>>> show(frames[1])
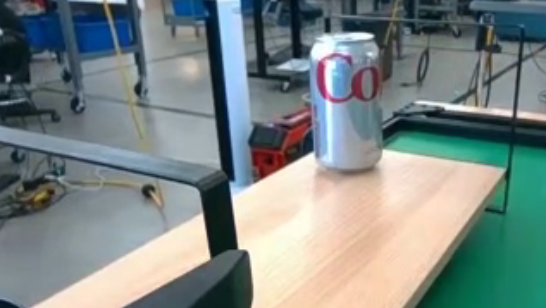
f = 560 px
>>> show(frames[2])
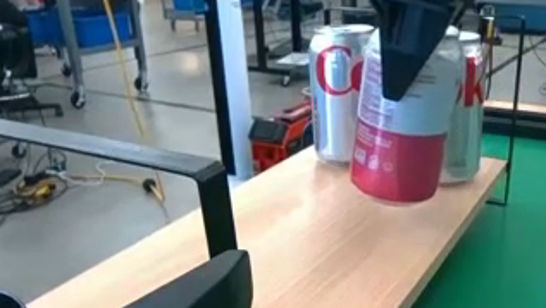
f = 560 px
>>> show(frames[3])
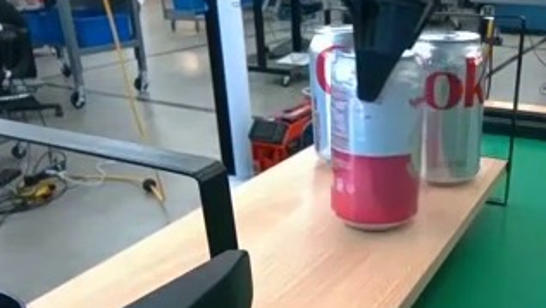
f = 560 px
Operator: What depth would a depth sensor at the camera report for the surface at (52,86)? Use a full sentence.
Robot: The surface at (52,86) has a depth from the camera of 3.824 m.
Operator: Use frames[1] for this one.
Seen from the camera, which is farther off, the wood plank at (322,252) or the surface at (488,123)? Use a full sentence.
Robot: Ranking the wood plank at (322,252) and the surface at (488,123) by depth, the farther comes out as the surface at (488,123).
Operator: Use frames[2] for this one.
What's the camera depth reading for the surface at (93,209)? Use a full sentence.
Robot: As far as I can tell, the surface at (93,209) is 2.375 m from the camera.
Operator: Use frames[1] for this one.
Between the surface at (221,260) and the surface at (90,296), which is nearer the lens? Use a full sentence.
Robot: The surface at (90,296) and the surface at (221,260) differ in depth, and the closer of them is the surface at (221,260).
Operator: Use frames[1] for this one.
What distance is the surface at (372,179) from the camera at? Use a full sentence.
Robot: Measured from the camera, the surface at (372,179) is 0.507 m away.
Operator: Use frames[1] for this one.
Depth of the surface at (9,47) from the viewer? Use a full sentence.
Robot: Relative to the camera, the surface at (9,47) sits at a depth of 3.413 m.
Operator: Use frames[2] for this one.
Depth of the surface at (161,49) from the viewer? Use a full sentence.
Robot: The camera sees the surface at (161,49) at a depth of 4.958 m.
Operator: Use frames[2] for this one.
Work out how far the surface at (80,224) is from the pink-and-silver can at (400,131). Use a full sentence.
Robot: The segment joining the surface at (80,224) and the pink-and-silver can at (400,131) has a length of 2.054 m.
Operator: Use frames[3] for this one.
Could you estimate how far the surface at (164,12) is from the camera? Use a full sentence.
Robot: The depth of the surface at (164,12) is 4.542 m.
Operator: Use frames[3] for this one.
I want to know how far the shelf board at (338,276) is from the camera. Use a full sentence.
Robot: The shelf board at (338,276) lies at roughly 0.351 m from the camera.
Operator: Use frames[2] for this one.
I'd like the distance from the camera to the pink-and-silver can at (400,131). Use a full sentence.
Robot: The pink-and-silver can at (400,131) sits 0.364 m from the camera.
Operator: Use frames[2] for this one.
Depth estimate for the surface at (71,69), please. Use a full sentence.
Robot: The surface at (71,69) has a depth from the camera of 3.716 m.
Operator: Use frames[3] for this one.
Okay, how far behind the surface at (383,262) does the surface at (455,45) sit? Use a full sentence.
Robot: From the viewpoint, the surface at (455,45) is farther than the surface at (383,262) by approximately 0.068 m.
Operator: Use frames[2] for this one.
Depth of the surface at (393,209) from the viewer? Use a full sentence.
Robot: From the lens, the surface at (393,209) is about 0.430 m away.
